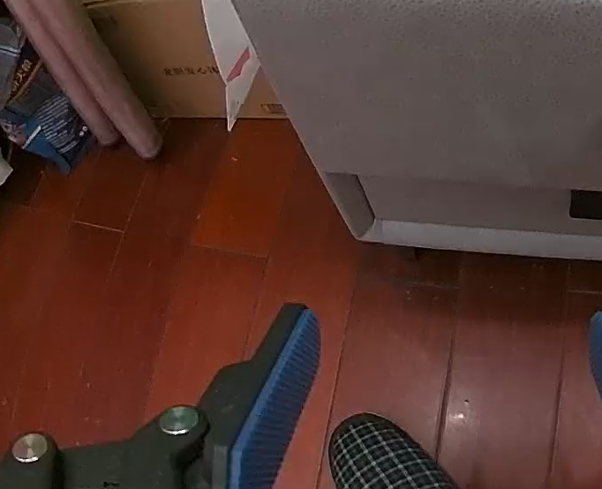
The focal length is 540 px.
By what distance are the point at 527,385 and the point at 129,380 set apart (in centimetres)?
46.4

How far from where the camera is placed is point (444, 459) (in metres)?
0.51

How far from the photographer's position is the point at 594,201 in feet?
1.11

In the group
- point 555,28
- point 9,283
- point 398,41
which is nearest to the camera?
point 555,28

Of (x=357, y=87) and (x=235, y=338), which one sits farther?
(x=235, y=338)

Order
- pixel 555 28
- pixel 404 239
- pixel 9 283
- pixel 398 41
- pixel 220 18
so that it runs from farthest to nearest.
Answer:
pixel 9 283 → pixel 404 239 → pixel 220 18 → pixel 398 41 → pixel 555 28

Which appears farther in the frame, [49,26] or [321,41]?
[49,26]

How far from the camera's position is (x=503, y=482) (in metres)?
0.48

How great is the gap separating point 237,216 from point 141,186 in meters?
0.17

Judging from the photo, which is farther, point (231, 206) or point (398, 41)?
point (231, 206)

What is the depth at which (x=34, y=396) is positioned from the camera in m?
0.68

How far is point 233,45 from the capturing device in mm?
318

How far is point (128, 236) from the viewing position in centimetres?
72.6

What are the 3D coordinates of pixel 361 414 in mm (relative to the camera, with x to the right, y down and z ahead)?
(55, 177, 545)

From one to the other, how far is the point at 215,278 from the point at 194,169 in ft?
0.54

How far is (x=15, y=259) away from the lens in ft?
2.57

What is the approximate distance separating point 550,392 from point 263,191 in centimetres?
41.4

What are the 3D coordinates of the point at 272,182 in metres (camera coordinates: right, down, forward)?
(-0.037, -0.077, 0.688)

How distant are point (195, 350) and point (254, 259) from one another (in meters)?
0.13

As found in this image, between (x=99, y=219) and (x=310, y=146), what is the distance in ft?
1.76

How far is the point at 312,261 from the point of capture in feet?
2.07

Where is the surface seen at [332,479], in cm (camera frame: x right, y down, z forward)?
(2.0, 24.8, 53.6)

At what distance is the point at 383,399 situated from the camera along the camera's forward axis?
1.798 ft
